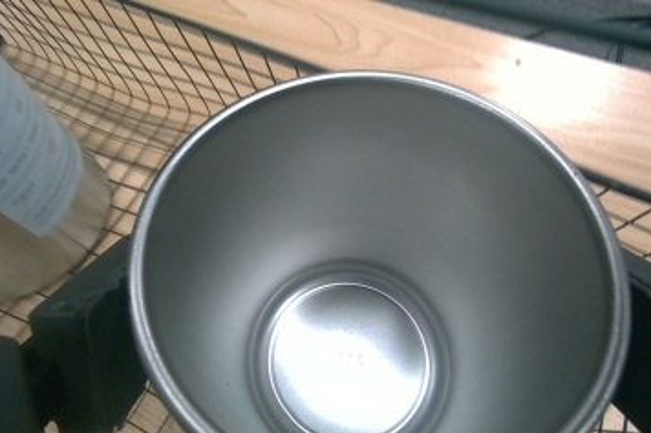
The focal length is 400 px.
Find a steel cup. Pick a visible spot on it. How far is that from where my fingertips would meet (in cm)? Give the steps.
Where the fingertips would meet: pixel (354, 242), depth ≈ 11.2 cm
Steel cup: pixel (375, 265), depth ≈ 11.3 cm
Ahead = object depth - fingertip depth = 11.3 - 11.2 = 0.1 cm
Right of the fingertips ≈ 0.6 cm
Down from the fingertips ≈ 0.7 cm
Straight-line distance = √(ahead² + right² + down²) = √(0.1² + 0.6² + 0.7²) = 0.9 cm
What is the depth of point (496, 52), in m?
0.237
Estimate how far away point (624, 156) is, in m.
0.202
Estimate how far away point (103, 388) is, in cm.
6.3
